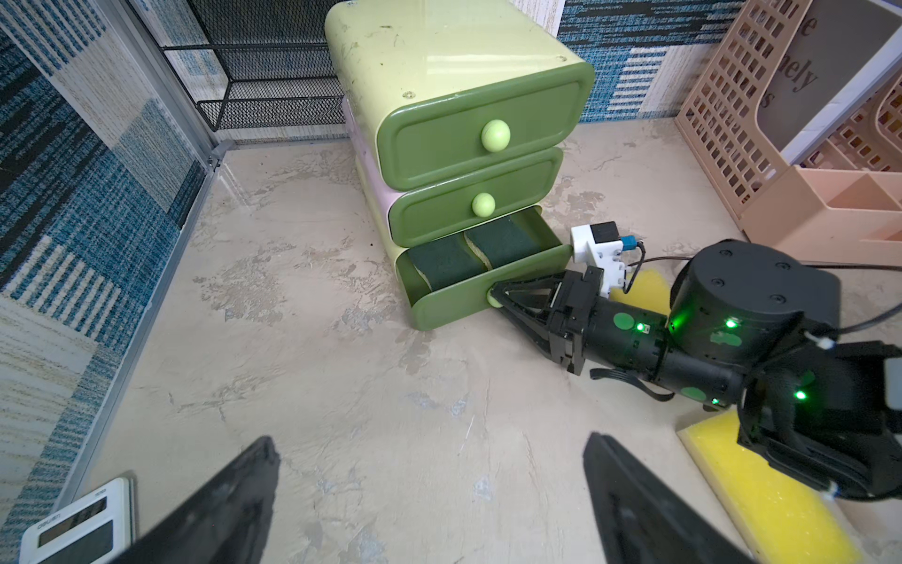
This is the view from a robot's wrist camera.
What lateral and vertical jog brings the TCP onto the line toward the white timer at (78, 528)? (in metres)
0.305m left, 0.214m down
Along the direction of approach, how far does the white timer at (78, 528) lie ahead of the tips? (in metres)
0.085m
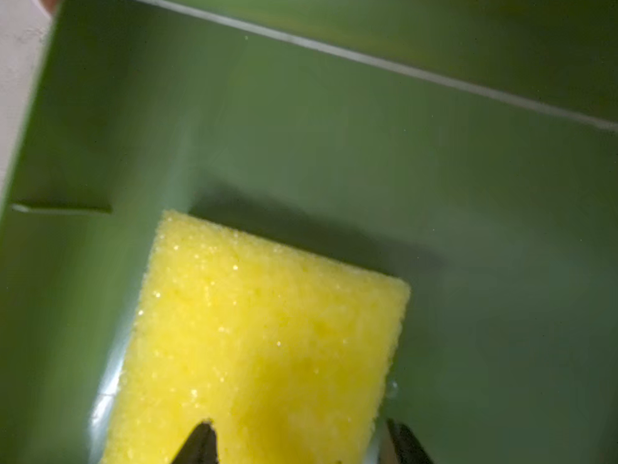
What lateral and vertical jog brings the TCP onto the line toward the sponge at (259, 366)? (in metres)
0.012m left, 0.002m up
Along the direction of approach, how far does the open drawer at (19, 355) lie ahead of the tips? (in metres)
0.023m
